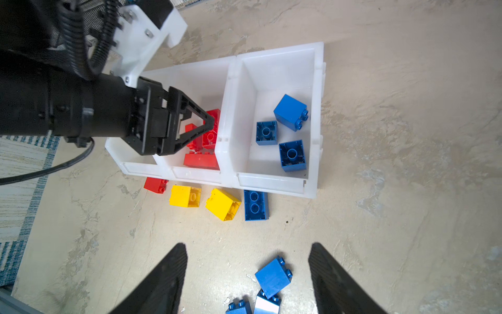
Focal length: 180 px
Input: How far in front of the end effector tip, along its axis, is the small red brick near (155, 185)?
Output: 21.9cm
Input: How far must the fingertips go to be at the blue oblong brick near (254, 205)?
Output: 17.2cm
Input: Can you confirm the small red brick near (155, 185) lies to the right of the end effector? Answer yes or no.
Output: No
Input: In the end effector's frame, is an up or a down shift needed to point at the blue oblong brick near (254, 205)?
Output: Down
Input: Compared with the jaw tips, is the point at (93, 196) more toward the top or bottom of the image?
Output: Top
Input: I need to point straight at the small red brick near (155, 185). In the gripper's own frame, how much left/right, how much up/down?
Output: 18.1cm to the left / 11.2cm down
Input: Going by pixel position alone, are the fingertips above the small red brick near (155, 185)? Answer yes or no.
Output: No
